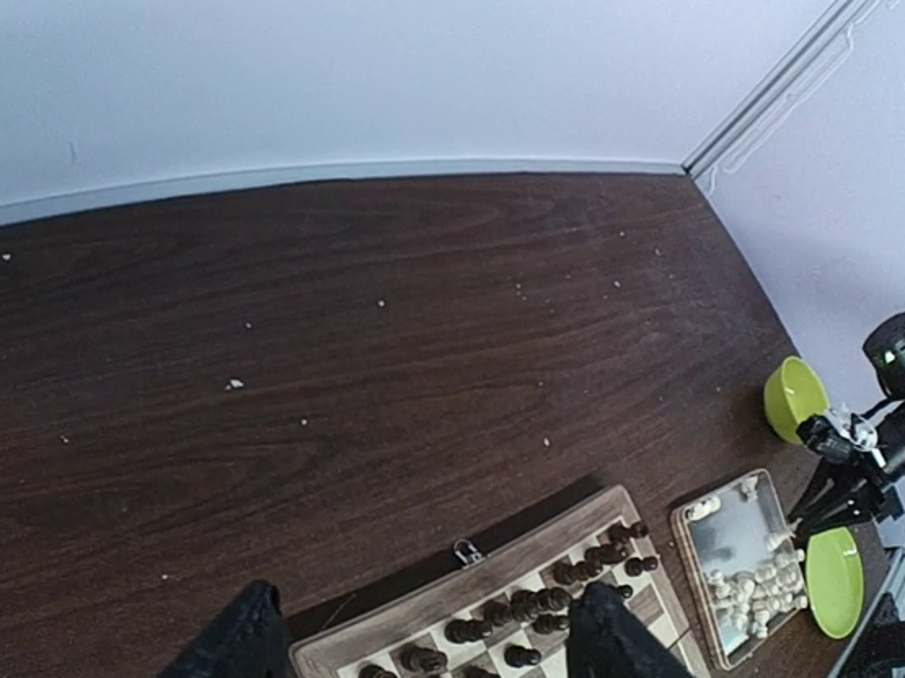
The side-to-side move that centers the gripper on the board at pixel x=330, y=660 is 6 cm left.
Projected onto the approach axis, the distance from the fingertips to the board at pixel x=330, y=660 comes to 11 cm.
To aim directly at the board at pixel x=330, y=660, the end effector must shift, in its own camera frame, down.
